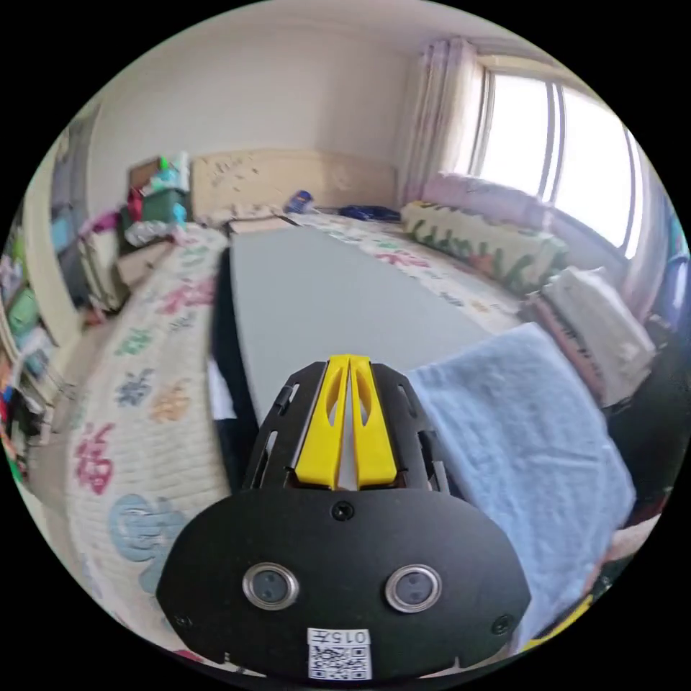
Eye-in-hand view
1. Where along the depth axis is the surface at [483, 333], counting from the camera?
~35.0 cm
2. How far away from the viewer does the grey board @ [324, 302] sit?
~36.6 cm
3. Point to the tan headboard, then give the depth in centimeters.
[288, 176], 127.1 cm
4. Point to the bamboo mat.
I don't see a bamboo mat.
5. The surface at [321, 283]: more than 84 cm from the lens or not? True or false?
false
